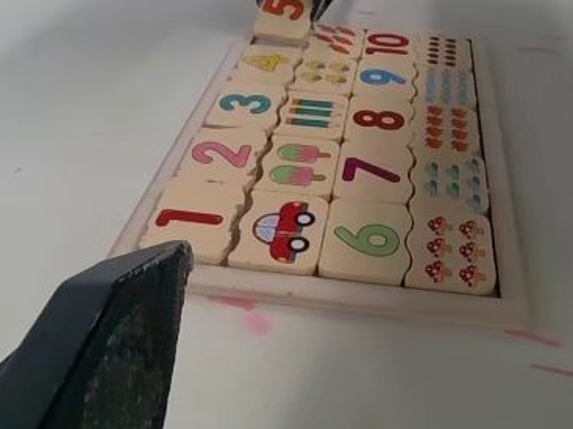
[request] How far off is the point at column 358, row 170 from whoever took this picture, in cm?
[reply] 23.1
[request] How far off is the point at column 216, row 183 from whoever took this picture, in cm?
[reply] 22.6
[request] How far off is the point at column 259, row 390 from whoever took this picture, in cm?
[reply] 16.4
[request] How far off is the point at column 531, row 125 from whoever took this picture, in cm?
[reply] 26.3
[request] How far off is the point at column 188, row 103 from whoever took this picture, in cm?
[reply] 27.2
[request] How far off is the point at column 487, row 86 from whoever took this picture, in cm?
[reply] 28.7
